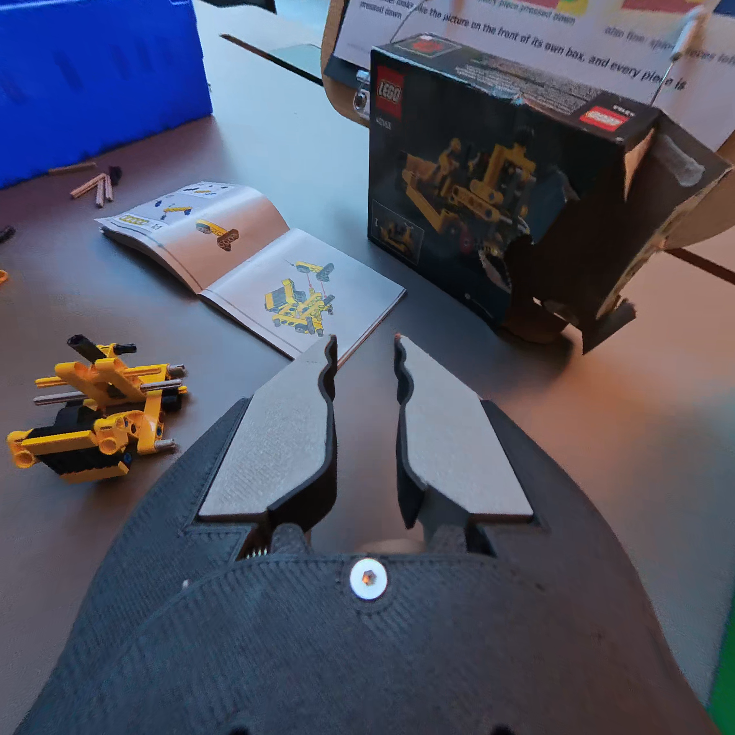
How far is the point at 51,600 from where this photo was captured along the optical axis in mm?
131

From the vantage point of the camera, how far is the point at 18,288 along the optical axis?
218 millimetres

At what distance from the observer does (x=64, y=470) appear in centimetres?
13.9

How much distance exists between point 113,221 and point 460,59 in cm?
26.2

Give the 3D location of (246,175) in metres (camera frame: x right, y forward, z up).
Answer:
(-0.123, 0.314, 0.195)

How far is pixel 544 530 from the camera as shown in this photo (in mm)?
61

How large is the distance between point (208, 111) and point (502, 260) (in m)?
0.415

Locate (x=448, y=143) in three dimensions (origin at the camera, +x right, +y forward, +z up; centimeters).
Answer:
(4.5, 17.1, 12.4)

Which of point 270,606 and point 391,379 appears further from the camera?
point 391,379

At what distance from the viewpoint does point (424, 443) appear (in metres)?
0.080

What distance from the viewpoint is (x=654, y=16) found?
0.555ft

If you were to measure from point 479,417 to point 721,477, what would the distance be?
0.200 metres

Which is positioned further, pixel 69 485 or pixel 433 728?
pixel 69 485

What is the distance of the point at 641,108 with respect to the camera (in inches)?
5.24

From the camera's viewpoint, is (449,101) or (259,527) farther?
(449,101)

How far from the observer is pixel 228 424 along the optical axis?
3.34 inches

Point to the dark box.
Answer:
(497,191)

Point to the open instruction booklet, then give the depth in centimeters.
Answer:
[254, 254], 24.9 centimeters

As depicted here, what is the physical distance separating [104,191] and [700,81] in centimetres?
43.8
